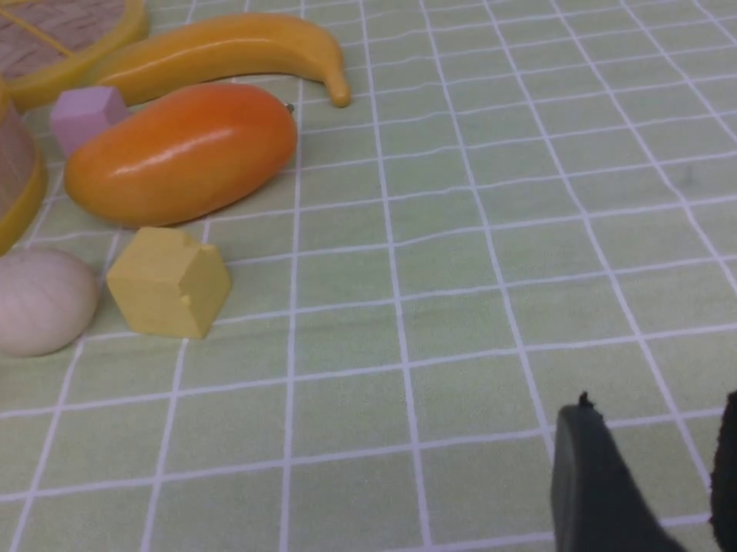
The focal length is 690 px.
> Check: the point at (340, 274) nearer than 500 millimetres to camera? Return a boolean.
True
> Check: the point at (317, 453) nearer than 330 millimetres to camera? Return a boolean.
True
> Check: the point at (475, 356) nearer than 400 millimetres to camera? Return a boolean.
True
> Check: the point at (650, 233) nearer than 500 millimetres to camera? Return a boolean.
True
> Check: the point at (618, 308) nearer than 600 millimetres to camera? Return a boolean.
True
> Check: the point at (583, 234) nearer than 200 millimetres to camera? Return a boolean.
False
